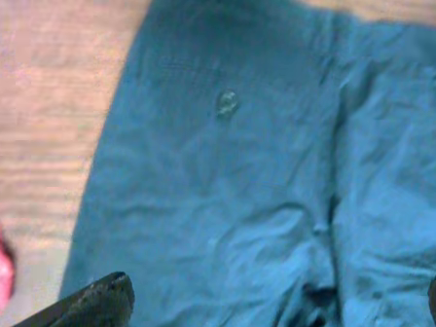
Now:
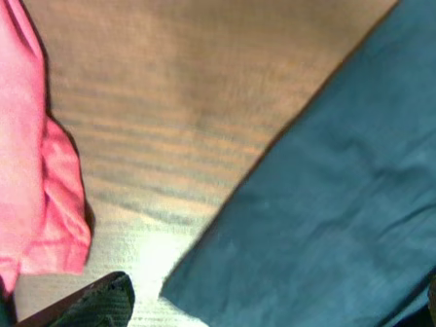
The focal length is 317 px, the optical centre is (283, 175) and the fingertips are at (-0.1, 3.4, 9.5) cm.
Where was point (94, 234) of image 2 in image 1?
[17, 265]
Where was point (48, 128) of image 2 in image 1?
out of view
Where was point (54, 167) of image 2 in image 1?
out of view
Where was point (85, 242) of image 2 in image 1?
[6, 273]
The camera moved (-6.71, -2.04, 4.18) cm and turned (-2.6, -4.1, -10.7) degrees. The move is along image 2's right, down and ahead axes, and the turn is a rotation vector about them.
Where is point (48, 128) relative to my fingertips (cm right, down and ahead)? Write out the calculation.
Same point in image 1: out of view, so can't triangulate
Depth ≈ 20.2 cm
Right of the camera ≈ -15.2 cm
Down from the camera ≈ -3.0 cm
Offset = (right, down, depth) − fingertips = (-15.2, -3.0, 20.2) − (-0.1, 3.4, 9.5) = (-15.1, -6.4, 10.7) cm
Between the fingers? no
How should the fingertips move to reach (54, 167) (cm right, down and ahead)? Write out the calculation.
Same point in image 1: out of view, so can't triangulate
Depth ≈ 20.2 cm
Right of the camera ≈ -14.8 cm
Down from the camera ≈ -0.5 cm
Offset = (right, down, depth) − fingertips = (-14.8, -0.5, 20.2) − (-0.1, 3.4, 9.5) = (-14.7, -3.9, 10.7) cm
Between the fingers? no
